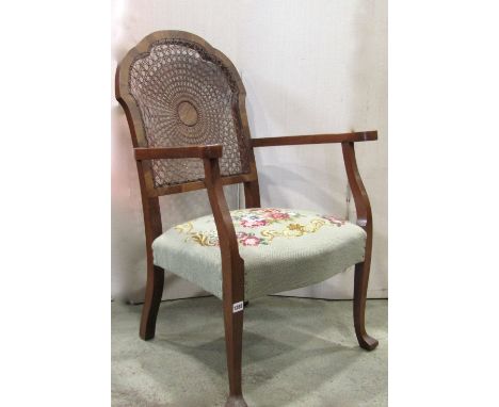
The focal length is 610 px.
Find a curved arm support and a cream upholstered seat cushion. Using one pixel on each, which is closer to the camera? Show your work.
Curved arm support: pixel (357, 188), depth: about 179.6 cm
Cream upholstered seat cushion: pixel (263, 250), depth: about 152.2 cm
Depths: 152.2 < 179.6
Closer: cream upholstered seat cushion
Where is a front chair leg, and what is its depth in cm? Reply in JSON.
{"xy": [361, 306], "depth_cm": 181.3}
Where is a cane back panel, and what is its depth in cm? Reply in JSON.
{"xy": [188, 106], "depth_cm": 196.1}
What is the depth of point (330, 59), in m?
2.064
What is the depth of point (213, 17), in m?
2.110
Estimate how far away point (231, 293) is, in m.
1.480
